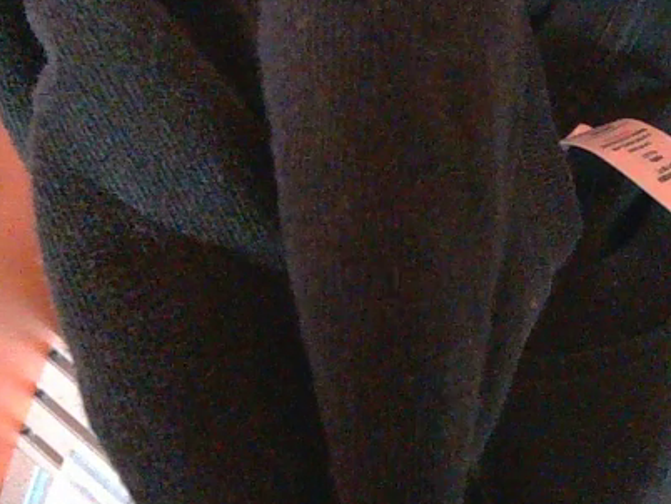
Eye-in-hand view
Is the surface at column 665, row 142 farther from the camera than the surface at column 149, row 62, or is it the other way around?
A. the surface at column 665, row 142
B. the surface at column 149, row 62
A
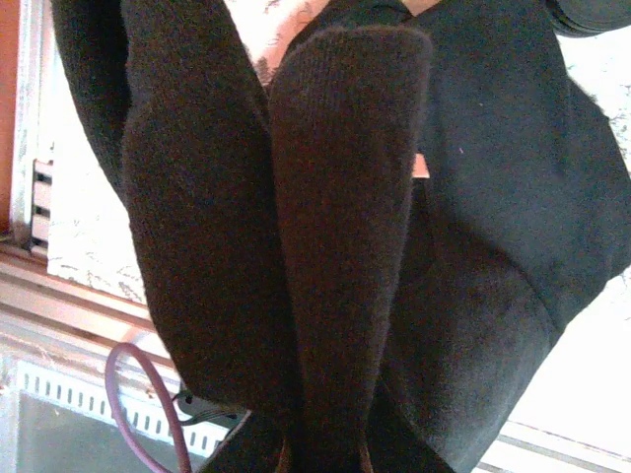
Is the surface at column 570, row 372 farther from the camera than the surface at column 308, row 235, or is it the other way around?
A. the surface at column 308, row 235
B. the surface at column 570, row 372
B
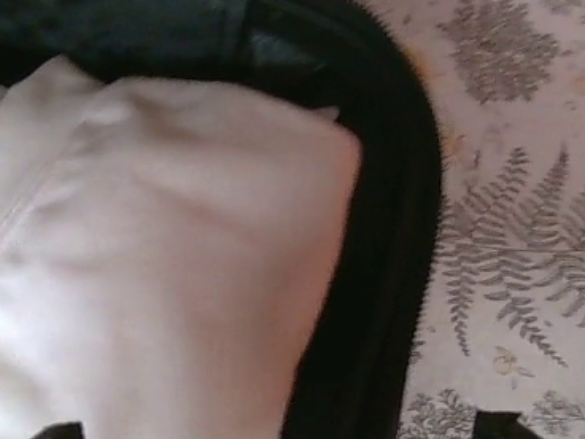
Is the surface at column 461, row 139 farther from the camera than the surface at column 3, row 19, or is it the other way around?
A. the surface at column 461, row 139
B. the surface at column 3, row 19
A
